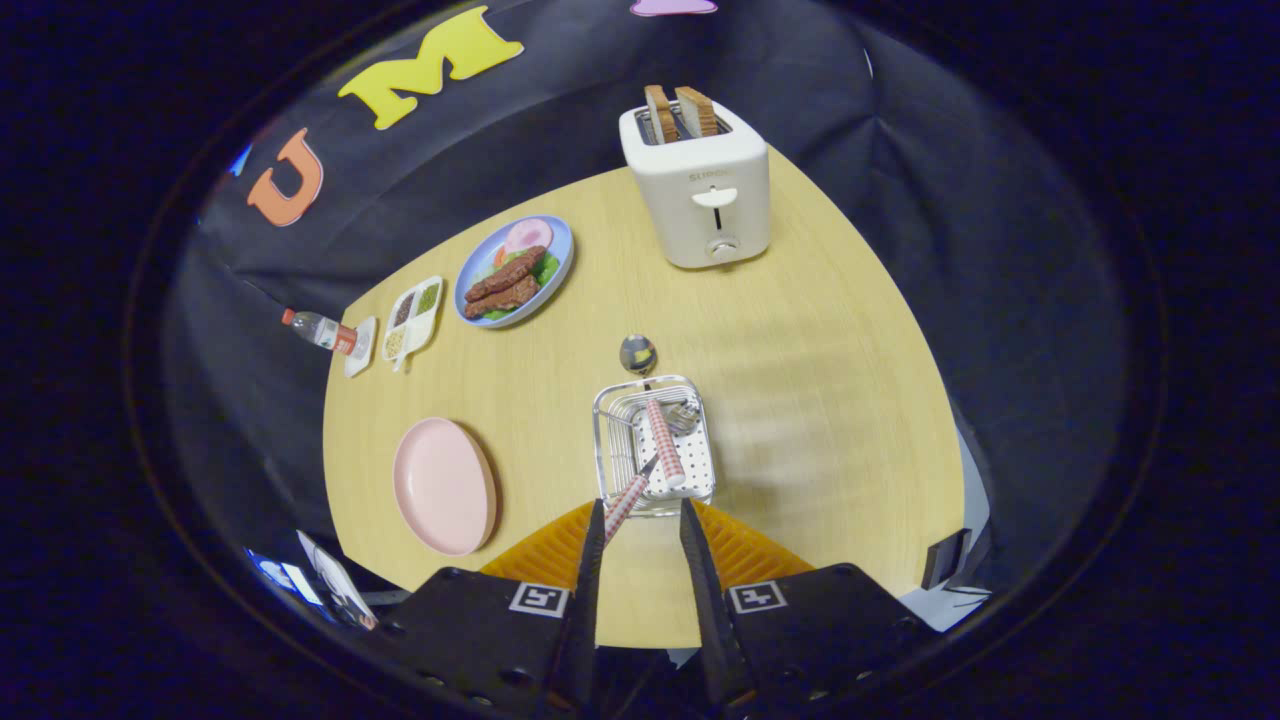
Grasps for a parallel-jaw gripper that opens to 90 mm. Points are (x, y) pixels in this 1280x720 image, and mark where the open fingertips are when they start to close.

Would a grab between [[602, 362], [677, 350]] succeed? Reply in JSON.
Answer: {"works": true}

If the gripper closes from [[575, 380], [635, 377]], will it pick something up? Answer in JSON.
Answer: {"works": false, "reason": "slips"}

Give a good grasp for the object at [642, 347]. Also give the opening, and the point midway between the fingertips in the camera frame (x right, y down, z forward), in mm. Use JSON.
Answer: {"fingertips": [[616, 372], [662, 339]], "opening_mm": 60, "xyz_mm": [-10, -13, 327]}

